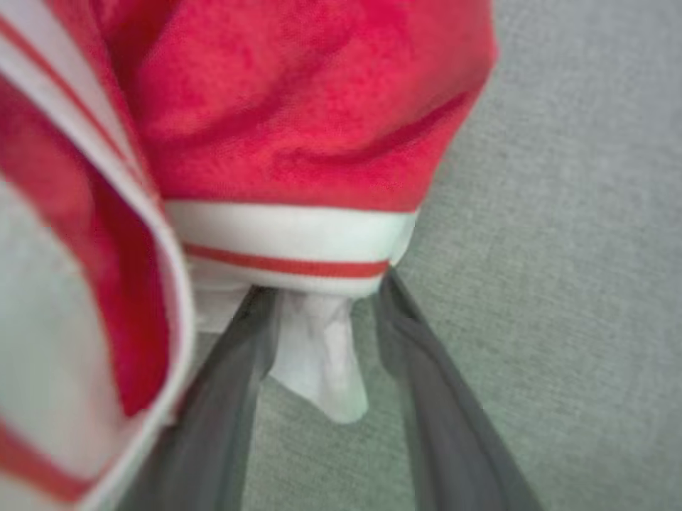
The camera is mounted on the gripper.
Find the distance between the surface at (477, 238) and the camera. No need to be exact. Reply in plain English. -> I'd estimate 5 inches.
Which one is deeper in the image, the surface at (553, 236) or the surface at (667, 121)? Reply in plain English. -> The surface at (667, 121), it's more distant.
If I'm looking through this camera, how far away is the surface at (612, 119)? No need to be exact. Reply in plain English. -> Somewhere near 6 inches.
